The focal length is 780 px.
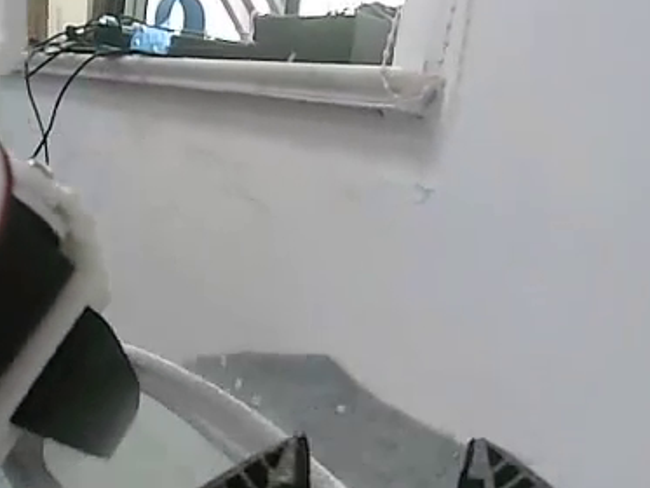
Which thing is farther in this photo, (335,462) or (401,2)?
(401,2)

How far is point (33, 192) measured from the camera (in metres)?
0.117

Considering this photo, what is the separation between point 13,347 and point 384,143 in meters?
0.588

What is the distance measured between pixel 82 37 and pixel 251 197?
19.57 inches

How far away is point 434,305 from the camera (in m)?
0.634

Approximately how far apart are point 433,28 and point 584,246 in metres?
0.233

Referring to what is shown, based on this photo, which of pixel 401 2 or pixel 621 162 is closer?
pixel 621 162

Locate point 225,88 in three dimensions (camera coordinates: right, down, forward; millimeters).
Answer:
(-103, -162, 844)

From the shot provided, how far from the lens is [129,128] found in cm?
107.5

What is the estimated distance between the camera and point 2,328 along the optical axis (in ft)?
0.382

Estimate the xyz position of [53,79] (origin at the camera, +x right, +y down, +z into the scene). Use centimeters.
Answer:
(-42.1, -25.4, 128.3)

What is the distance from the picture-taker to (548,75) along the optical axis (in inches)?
22.18

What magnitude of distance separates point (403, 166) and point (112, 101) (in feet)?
1.918

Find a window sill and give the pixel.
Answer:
[239, 72]

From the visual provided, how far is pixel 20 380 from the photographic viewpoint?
0.397ft

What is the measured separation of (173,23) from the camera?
1.093m

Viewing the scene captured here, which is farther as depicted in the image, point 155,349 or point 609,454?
point 155,349

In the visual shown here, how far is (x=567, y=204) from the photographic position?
1.779 ft
